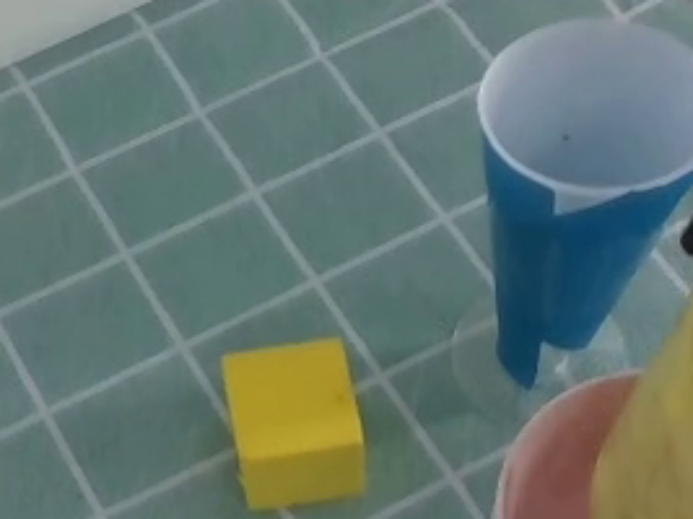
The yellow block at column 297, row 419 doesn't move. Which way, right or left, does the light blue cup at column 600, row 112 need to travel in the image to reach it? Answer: left
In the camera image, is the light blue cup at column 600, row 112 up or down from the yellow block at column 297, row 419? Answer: up
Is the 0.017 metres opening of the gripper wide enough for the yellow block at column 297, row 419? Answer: no
